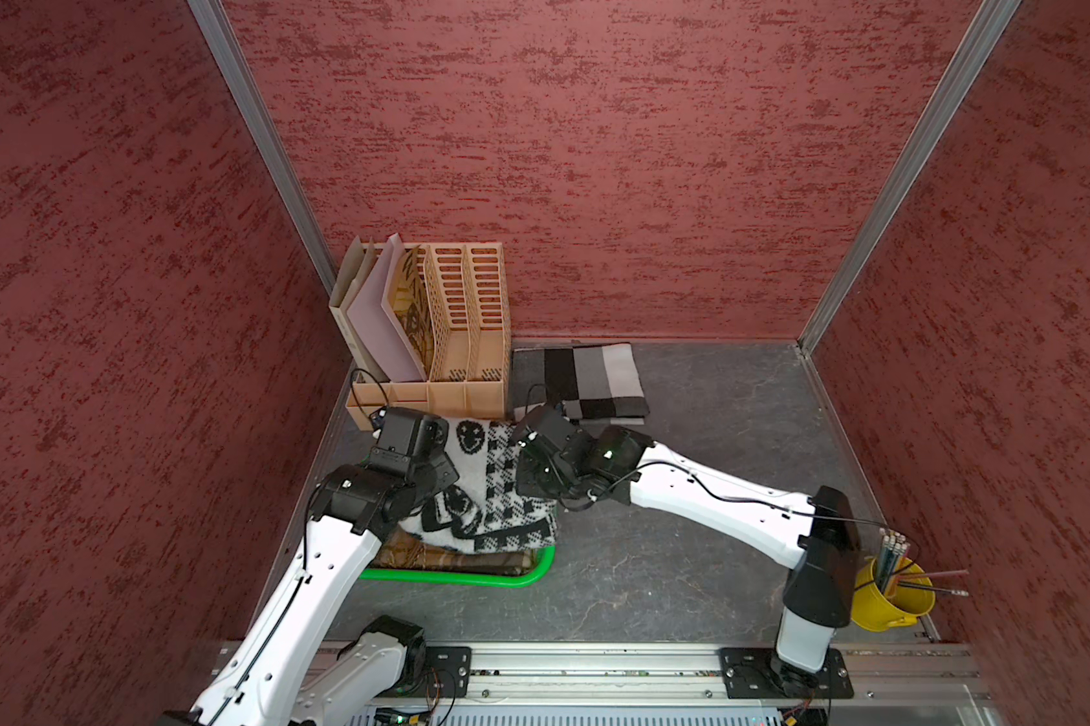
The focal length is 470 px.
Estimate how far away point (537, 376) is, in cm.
113.6
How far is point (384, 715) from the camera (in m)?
0.730
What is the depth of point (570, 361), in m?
1.159
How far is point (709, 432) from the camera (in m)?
1.070
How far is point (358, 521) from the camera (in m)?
0.468
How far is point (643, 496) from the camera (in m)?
0.507
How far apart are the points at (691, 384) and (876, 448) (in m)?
0.410
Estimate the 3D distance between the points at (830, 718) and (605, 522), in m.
0.451
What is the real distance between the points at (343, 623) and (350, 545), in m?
0.462
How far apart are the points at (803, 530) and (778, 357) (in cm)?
84.5
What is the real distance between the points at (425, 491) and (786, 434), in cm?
81.7
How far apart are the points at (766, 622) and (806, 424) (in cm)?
46.6
